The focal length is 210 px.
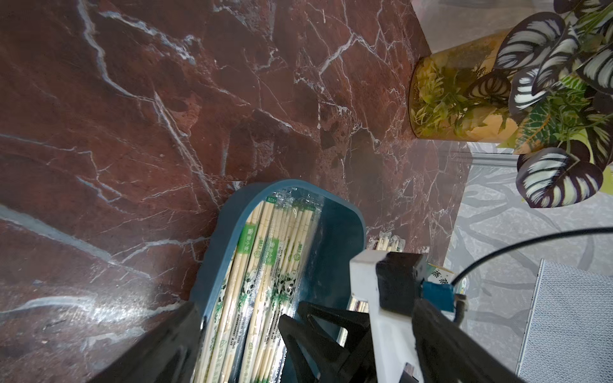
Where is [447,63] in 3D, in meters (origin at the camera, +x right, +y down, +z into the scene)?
(0.235, -0.197, 0.353)

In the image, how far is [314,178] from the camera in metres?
0.27

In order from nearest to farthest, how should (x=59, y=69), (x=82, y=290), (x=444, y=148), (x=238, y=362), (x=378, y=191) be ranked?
1. (x=59, y=69)
2. (x=82, y=290)
3. (x=238, y=362)
4. (x=378, y=191)
5. (x=444, y=148)

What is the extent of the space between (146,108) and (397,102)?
0.35 metres

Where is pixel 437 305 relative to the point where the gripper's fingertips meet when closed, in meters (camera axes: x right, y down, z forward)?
(0.083, 0.017, 0.039)

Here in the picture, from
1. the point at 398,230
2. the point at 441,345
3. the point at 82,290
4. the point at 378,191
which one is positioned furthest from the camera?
the point at 398,230

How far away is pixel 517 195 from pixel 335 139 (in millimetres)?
738

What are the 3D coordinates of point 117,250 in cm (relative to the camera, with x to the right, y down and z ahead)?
(-13.7, 4.1, 15.6)

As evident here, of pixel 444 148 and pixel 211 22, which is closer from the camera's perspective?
pixel 211 22

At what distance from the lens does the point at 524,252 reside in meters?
0.62

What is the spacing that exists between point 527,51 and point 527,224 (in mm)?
647

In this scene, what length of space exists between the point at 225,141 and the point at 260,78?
2.65 inches

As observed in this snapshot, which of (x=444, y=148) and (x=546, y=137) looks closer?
(x=546, y=137)

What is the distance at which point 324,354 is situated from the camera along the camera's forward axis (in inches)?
6.52

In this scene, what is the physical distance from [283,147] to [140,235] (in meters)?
0.15

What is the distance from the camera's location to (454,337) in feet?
0.23

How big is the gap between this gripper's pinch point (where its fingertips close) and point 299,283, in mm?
182

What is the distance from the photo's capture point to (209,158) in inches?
7.37

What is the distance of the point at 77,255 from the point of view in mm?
143

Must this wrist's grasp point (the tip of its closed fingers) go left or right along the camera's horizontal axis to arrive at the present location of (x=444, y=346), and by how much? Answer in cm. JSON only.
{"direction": "right", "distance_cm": 4.5}

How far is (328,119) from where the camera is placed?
0.886 ft

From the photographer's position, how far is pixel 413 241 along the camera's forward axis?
50.1cm

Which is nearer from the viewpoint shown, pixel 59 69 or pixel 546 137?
pixel 59 69

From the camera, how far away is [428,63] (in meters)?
0.38

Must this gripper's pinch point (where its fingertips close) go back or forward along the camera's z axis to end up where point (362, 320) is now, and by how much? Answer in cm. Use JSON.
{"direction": "forward", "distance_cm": 10.4}

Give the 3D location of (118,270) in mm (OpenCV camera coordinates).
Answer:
(-138, 55, 158)

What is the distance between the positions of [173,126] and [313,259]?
20.5cm
